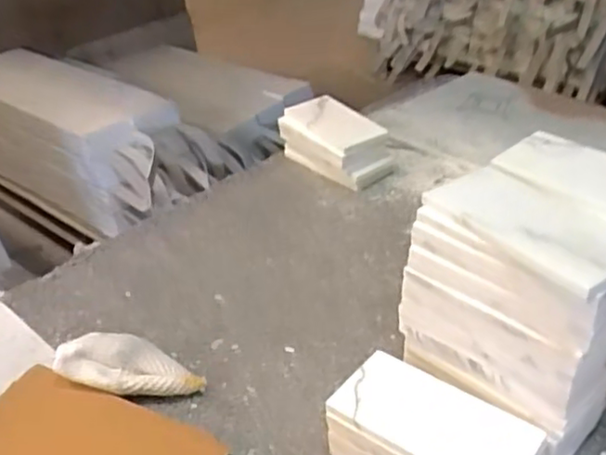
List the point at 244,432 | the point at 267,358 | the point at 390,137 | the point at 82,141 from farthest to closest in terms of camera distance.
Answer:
the point at 82,141 → the point at 390,137 → the point at 267,358 → the point at 244,432

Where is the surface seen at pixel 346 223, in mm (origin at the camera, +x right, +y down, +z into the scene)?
(55, -5, 855)

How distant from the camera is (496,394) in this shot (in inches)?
21.46

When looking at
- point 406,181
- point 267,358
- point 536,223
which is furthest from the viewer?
point 406,181

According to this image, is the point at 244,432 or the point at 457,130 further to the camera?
the point at 457,130

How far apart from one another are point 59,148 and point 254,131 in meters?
0.642

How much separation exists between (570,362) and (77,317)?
0.488m

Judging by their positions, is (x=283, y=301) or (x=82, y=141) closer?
(x=283, y=301)

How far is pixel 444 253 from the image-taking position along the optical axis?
1.710 feet

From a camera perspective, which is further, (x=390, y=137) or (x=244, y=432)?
(x=390, y=137)

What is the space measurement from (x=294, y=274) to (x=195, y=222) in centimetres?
17.4

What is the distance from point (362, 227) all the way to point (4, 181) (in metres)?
1.750

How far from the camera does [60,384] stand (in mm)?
593

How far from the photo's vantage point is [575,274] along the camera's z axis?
1.467ft

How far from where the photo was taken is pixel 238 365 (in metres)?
0.654

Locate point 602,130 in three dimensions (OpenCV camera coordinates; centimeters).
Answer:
(47.9, -15.5, 108.2)

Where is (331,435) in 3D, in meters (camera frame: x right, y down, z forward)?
(0.023, 0.168, 0.544)

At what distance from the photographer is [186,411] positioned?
0.603m

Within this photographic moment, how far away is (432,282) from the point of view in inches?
21.04

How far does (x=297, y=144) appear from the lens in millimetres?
1006

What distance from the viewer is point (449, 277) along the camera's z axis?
0.524 m

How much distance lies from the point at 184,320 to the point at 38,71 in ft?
6.514

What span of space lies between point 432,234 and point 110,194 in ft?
4.808
